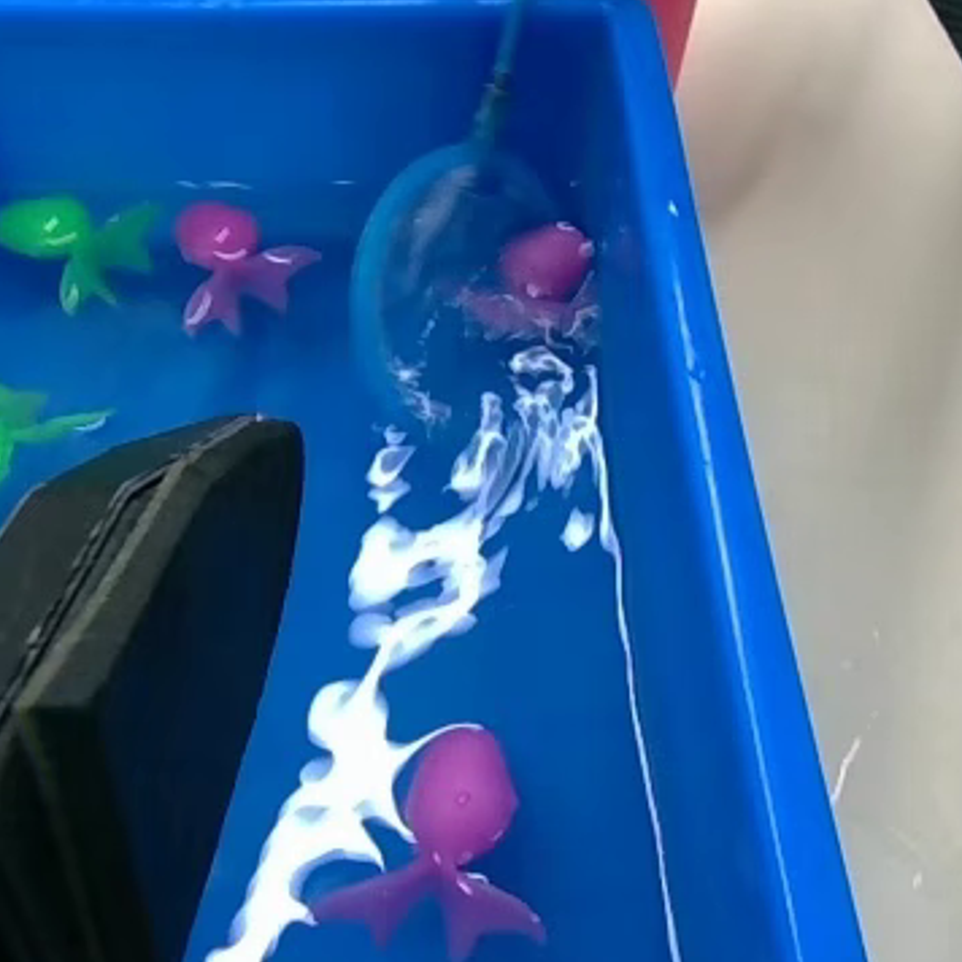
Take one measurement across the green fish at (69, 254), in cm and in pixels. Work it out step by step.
Real span ~ 3.3 cm
Opposite edges: (10, 250), (150, 261)
Apparent span = sqrt((150 - 10)**2 + (261 - 250)**2) = 140 px
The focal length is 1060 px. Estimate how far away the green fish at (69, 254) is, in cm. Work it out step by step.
Depth = focal length * real span / apparent span = 1060 * 3.3 / 140 = 25.0 cm
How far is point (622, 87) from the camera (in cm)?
20.6
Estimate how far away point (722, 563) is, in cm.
14.5
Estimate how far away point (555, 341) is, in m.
0.230
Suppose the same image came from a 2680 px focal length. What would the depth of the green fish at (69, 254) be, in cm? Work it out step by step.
Depth = focal length * real span / apparent span = 2680 * 3.3 / 140 = 63.2 cm
